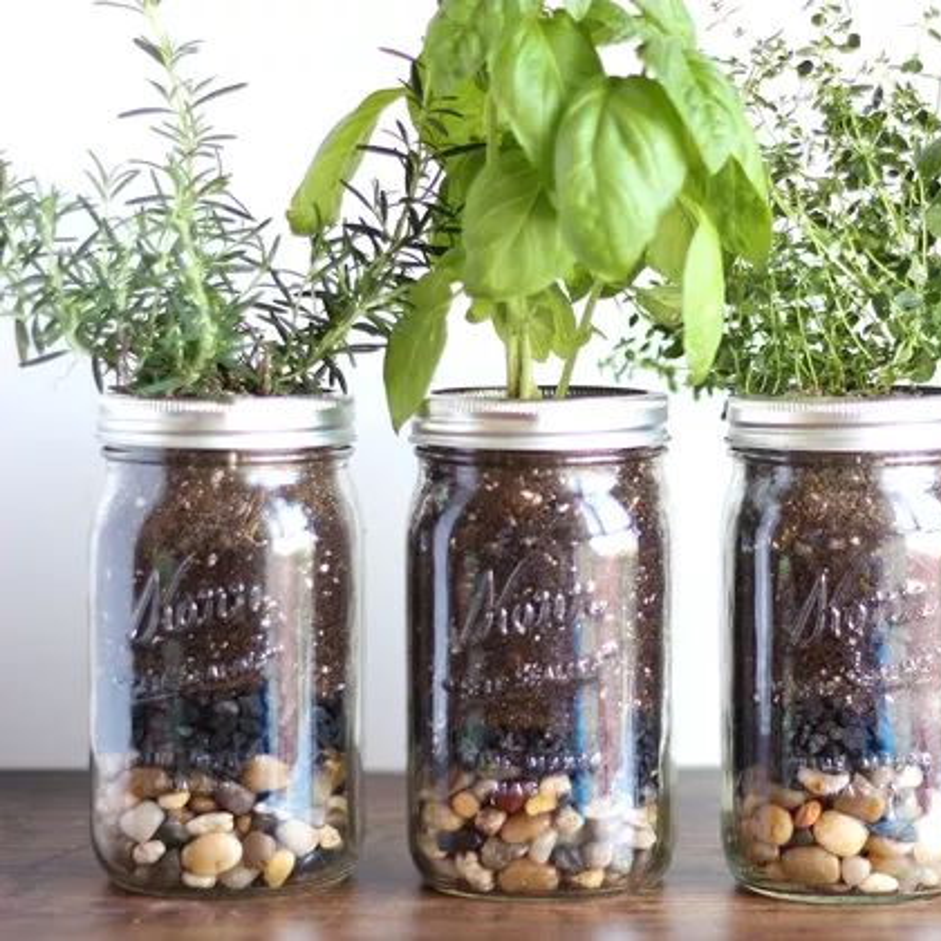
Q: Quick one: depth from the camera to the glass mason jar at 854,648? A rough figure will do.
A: 120 centimetres.
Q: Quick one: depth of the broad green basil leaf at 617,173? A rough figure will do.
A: 111 centimetres.
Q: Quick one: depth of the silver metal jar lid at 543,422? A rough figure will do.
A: 119 centimetres.
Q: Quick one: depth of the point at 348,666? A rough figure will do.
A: 124 centimetres.
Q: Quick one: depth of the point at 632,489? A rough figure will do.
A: 122 centimetres.
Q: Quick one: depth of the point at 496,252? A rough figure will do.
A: 114 centimetres.
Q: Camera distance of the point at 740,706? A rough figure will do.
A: 123 centimetres.
